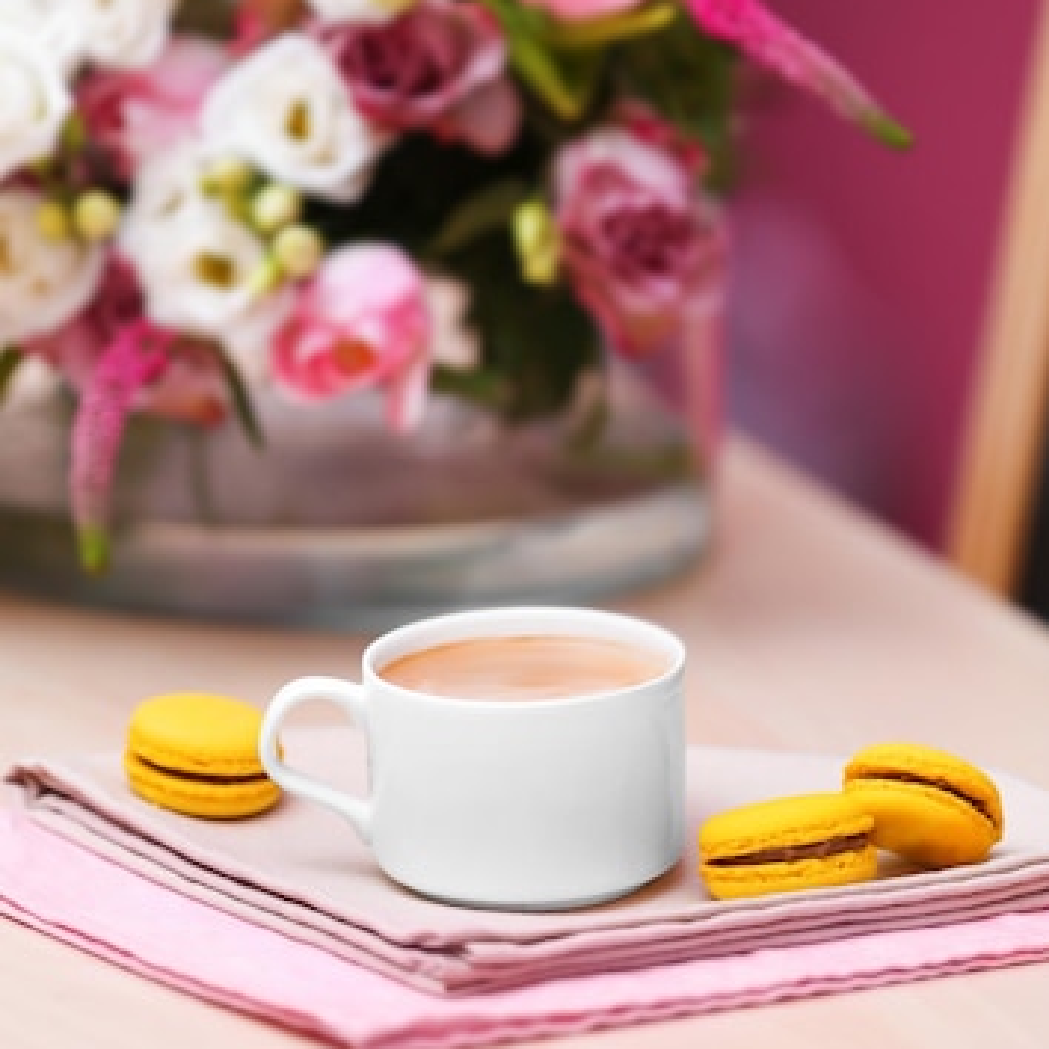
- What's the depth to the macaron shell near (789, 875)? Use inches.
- 39.2 inches.
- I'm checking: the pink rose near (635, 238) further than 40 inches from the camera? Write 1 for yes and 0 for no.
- 1
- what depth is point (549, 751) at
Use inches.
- 38.5 inches.
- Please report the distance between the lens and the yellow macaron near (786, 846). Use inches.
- 39.2 inches.
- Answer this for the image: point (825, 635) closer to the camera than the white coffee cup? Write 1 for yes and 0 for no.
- 0
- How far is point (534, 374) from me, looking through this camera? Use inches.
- 51.1 inches.
